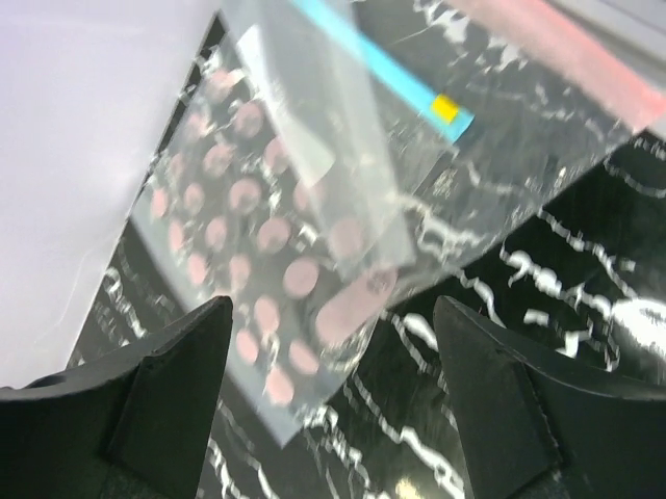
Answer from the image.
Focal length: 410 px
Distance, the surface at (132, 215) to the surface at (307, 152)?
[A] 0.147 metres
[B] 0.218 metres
B
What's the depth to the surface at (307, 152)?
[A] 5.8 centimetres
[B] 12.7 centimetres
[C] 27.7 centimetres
C
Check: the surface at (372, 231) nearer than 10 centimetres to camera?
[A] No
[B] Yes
A
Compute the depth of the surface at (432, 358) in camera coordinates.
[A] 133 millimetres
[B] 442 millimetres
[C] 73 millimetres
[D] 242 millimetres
D
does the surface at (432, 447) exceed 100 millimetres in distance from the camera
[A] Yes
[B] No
A
